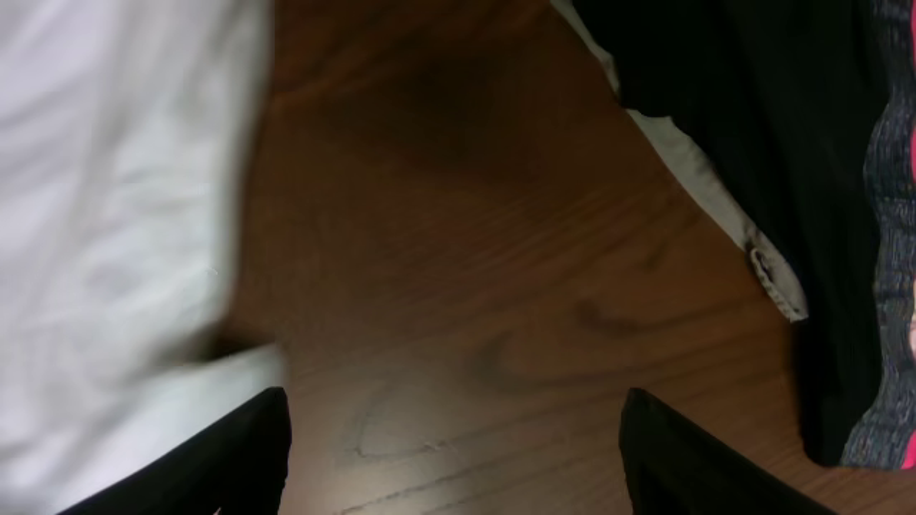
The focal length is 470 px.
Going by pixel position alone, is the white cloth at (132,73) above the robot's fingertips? Yes
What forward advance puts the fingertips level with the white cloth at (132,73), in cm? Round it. 24 centimeters
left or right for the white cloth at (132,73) Left
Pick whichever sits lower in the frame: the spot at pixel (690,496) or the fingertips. The spot at pixel (690,496)
